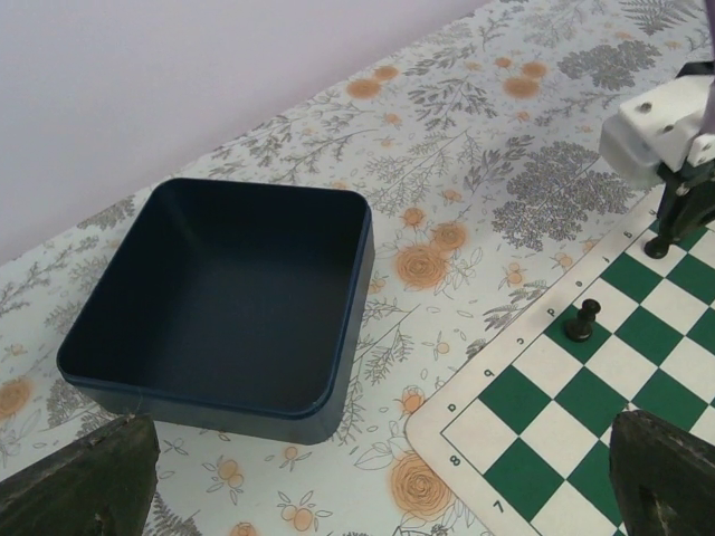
If the gripper moves 10 cm in the direction it points, is it still short of the board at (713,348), or not?
A. Yes
B. No
A
If the gripper moves 50 cm in the direction it points, is it still short of the dark blue bin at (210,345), or not?
A. No
B. Yes
A
If the gripper moves 42 cm in the direction it points, is it still short of the black pawn at (578,326), or not?
A. No
B. Yes
A
which way to nudge the arm for the black pawn at (578,326), left or right
A. right
B. left
A
Is the board on the left or right of the gripper as seen in the photo?
A. left
B. right
B
Sideways move to line up with the dark blue bin, please.
A. right by 13.1 cm
B. left by 13.1 cm
B
